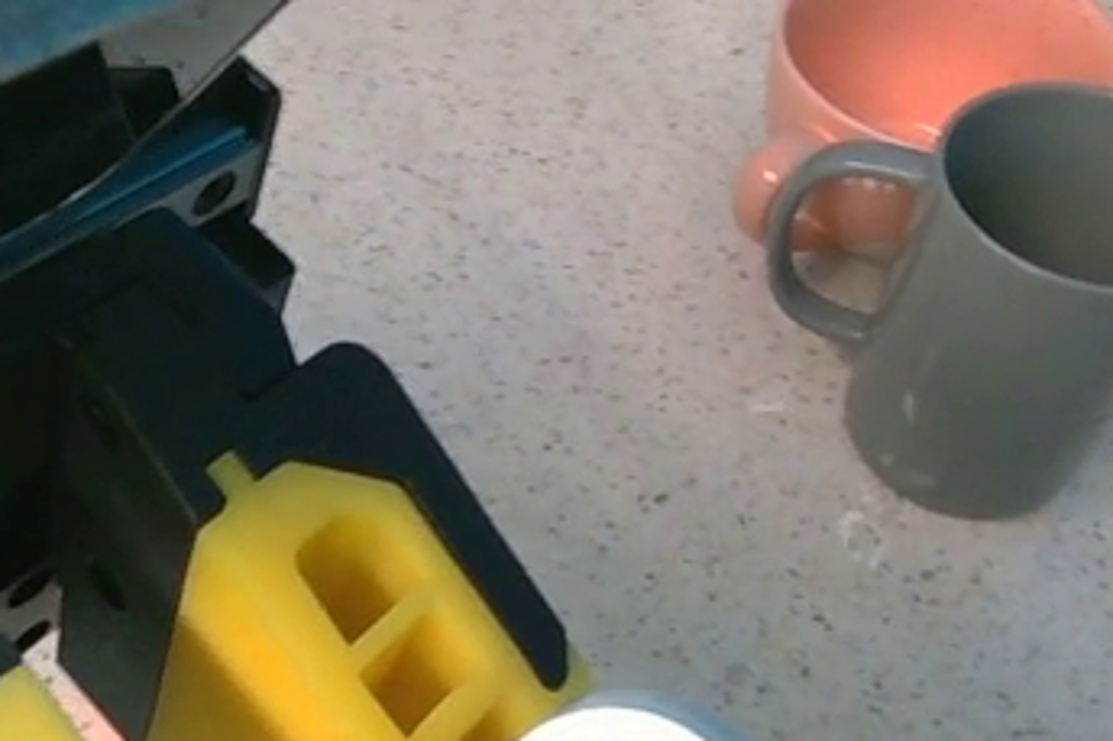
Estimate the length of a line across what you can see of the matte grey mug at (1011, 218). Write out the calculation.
True size: about 12.7 cm
Edges: (848, 431), (1109, 92)
Size in the image = sqrt((1109 - 848)^2 + (431 - 92)^2) = 428 px
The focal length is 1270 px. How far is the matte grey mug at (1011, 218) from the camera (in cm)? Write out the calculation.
Depth = focal length * true size / size in the image = 1270 * 12.7 / 428 = 37.7 cm
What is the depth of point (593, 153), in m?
0.510
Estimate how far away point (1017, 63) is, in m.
0.460
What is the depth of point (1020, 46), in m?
0.457
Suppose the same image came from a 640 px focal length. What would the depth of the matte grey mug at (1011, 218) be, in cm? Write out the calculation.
Depth = focal length * true size / size in the image = 640 * 12.7 / 428 = 19.0 cm
